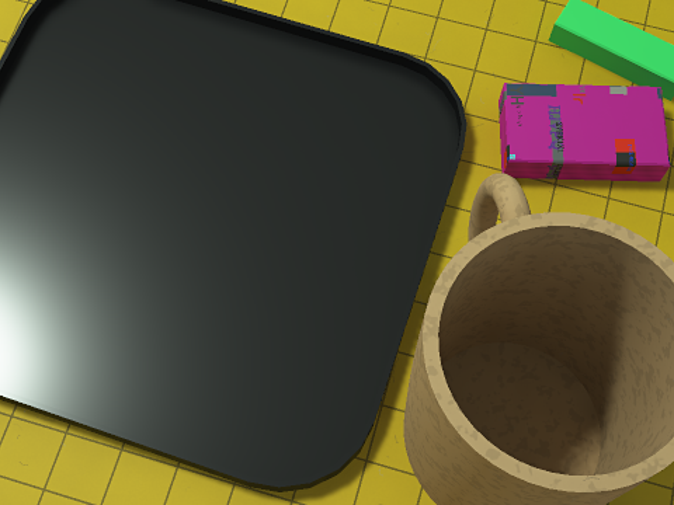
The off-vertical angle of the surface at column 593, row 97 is 90 degrees.
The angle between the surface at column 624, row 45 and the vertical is 89 degrees.
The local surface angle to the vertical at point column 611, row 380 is 2 degrees.
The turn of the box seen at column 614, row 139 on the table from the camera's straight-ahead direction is 88 degrees.
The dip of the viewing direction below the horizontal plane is 67 degrees.
